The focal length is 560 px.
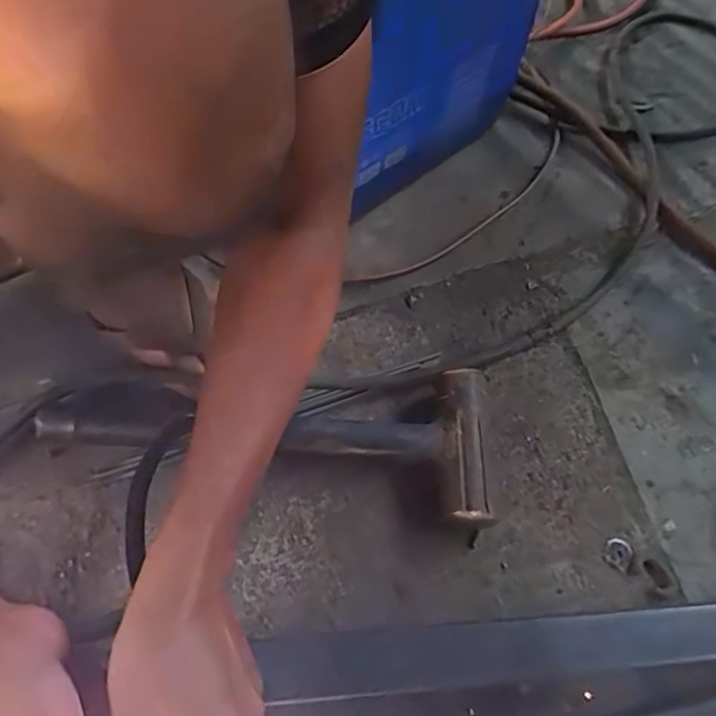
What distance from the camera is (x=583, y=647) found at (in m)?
0.40

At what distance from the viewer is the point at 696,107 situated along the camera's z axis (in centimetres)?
74.9

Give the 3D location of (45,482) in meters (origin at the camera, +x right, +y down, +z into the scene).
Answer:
(-0.257, 0.102, 0.459)

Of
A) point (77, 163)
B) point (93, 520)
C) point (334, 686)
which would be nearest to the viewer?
point (77, 163)

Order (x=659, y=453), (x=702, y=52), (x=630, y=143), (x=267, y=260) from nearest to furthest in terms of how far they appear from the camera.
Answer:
(x=267, y=260) → (x=659, y=453) → (x=630, y=143) → (x=702, y=52)

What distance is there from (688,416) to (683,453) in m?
0.04

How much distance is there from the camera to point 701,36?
2.616 feet

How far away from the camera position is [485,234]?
2.053 ft

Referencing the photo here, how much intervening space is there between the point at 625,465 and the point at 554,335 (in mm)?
138

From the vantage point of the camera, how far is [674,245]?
25.14 inches

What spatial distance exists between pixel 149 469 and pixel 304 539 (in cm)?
15.0

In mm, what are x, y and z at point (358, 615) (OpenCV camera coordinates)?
(0, 195, 423)

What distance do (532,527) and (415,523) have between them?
99 millimetres

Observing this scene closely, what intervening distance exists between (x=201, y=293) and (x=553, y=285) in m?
0.37

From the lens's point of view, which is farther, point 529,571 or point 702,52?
point 702,52

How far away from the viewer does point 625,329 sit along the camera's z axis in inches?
23.18

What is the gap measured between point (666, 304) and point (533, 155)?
247 mm

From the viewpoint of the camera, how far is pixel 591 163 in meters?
0.69

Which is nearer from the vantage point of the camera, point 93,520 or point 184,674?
point 184,674

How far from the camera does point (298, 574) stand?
437mm

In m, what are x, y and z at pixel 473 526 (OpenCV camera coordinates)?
(0.094, 0.137, 0.456)

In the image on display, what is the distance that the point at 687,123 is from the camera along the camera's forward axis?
737mm

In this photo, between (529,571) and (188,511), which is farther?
(529,571)
